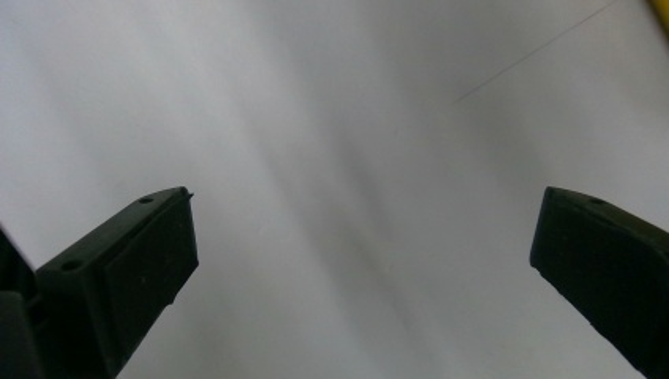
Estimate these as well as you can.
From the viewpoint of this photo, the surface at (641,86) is 5.8in away.
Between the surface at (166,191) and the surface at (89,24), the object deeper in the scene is the surface at (89,24).
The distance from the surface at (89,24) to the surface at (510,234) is 8.1in.
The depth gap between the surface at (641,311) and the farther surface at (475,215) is 3.6in.
